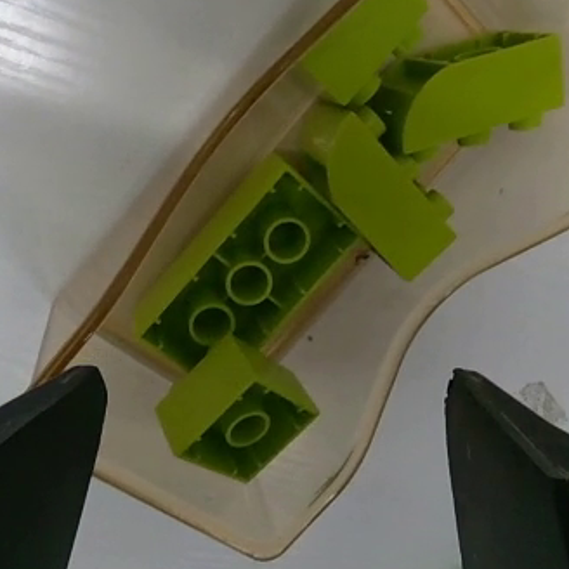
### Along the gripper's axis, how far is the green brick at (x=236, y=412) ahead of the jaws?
About 0.014 m.

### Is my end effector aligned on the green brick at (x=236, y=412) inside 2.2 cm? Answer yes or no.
No.

